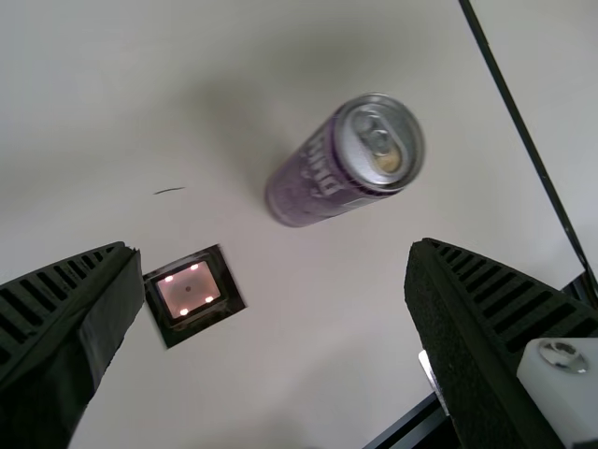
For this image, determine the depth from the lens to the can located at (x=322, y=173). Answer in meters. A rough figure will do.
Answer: 0.22
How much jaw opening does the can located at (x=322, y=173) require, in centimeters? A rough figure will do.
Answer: 6
